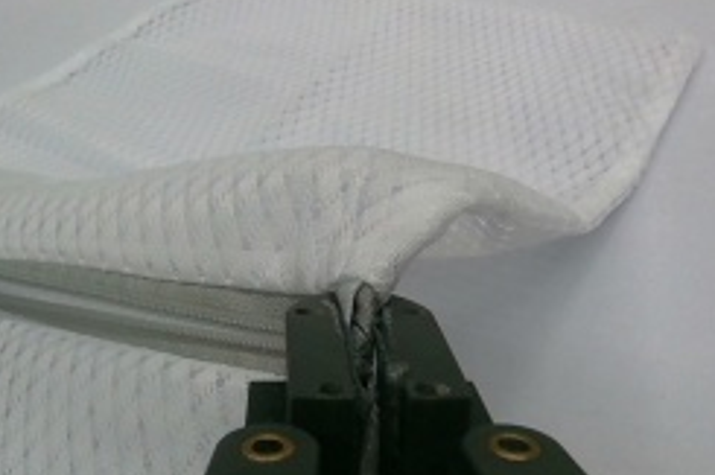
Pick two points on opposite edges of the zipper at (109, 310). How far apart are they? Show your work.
Actual size: about 1.7 cm
Edge pixels: (106, 335), (114, 272)
Size in pixels = sqrt((114 - 106)^2 + (335 - 272)^2) = 64 px
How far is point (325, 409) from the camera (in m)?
0.079
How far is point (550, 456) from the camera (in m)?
0.072
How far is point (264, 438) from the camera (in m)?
0.075
